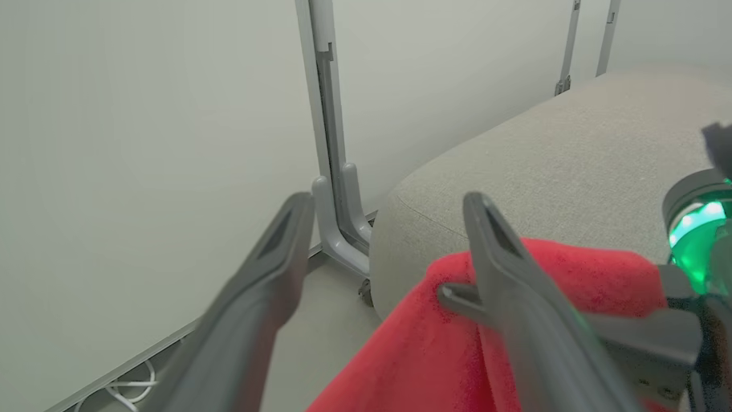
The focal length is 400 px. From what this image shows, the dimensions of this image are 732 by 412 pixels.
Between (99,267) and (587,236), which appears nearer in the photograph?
(587,236)

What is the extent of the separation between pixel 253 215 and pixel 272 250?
695mm

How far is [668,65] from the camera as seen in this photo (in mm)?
924

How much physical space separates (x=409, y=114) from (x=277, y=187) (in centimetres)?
37.7

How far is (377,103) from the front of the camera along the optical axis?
86.1cm

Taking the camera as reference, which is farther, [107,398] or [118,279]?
[107,398]

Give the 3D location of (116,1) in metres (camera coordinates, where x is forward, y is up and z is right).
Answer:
(0.494, 0.258, -0.314)

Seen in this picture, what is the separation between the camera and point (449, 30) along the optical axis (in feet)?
3.014

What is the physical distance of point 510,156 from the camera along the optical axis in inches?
22.67

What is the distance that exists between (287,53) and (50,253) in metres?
0.453

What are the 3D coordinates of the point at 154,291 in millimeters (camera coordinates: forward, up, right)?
(679, -140, -343)

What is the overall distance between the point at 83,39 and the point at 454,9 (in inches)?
29.46

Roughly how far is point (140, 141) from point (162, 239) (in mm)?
165

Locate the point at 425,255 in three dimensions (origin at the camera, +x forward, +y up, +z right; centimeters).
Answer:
(50.5, -6.4, 7.9)

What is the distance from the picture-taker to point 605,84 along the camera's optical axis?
2.791ft

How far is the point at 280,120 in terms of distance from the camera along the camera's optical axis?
71.9 centimetres

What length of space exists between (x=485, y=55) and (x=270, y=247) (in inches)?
44.22

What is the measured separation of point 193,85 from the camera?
0.596m

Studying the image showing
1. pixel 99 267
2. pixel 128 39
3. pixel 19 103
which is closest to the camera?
pixel 19 103

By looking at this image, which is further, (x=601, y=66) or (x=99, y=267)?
(x=601, y=66)

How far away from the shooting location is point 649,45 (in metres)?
1.142

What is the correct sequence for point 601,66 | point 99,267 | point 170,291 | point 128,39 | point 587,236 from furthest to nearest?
1. point 601,66
2. point 170,291
3. point 99,267
4. point 128,39
5. point 587,236

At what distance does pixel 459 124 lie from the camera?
1.101m
